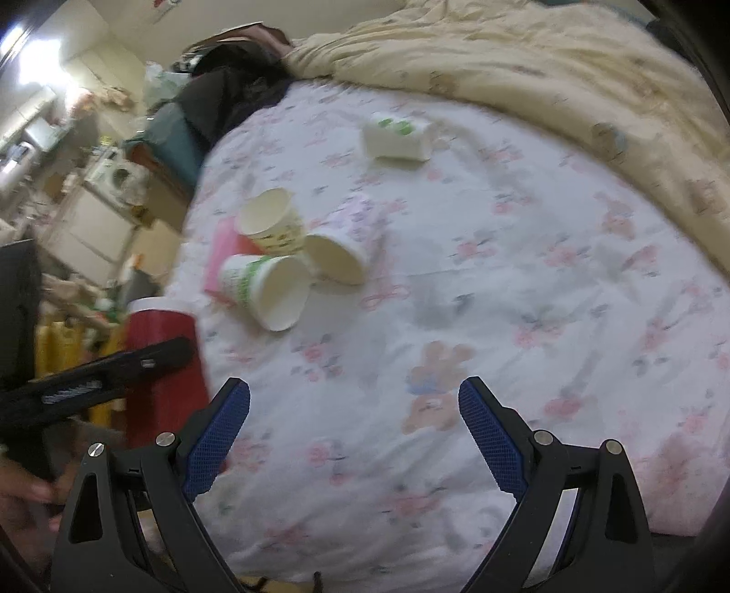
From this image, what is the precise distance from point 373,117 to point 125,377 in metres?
0.38

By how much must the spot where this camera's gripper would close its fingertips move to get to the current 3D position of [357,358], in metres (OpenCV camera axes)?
(0.002, 0.012, 0.113)

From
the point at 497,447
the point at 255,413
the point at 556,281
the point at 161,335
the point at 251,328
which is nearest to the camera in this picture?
the point at 497,447

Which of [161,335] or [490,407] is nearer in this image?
[490,407]

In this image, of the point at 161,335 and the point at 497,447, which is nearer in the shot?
the point at 497,447

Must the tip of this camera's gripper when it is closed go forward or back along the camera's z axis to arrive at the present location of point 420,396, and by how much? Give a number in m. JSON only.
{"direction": "forward", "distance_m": 0.075}

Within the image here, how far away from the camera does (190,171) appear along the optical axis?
517 mm

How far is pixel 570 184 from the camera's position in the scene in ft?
0.73

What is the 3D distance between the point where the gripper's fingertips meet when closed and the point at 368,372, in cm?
10.6

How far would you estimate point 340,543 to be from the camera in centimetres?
15.5

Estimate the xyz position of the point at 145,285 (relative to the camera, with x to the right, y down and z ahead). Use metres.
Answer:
(-1.186, -0.099, 1.283)

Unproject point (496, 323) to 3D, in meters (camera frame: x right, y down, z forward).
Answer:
(0.118, 0.017, 0.210)

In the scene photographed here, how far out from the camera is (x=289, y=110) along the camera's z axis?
0.55 metres

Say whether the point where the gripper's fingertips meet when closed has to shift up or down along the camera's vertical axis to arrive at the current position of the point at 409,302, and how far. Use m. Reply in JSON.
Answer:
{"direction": "up", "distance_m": 0.037}

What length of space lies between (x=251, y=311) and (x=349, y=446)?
0.15m

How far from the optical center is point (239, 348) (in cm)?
29.0

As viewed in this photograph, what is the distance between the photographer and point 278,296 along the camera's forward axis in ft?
0.89

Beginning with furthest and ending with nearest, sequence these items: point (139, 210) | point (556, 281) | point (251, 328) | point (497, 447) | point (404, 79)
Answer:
point (139, 210)
point (404, 79)
point (251, 328)
point (556, 281)
point (497, 447)

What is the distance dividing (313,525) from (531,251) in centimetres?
30.4

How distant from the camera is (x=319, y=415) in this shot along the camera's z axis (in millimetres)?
228

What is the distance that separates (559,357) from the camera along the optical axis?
0.568 feet

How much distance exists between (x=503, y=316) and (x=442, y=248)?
0.293ft

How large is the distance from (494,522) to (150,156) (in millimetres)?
757

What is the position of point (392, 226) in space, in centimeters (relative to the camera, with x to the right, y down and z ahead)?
(4.1, -8.2, 29.2)

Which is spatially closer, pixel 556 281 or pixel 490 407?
pixel 490 407

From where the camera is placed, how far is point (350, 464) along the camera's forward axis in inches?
7.76

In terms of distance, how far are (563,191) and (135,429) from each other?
428mm
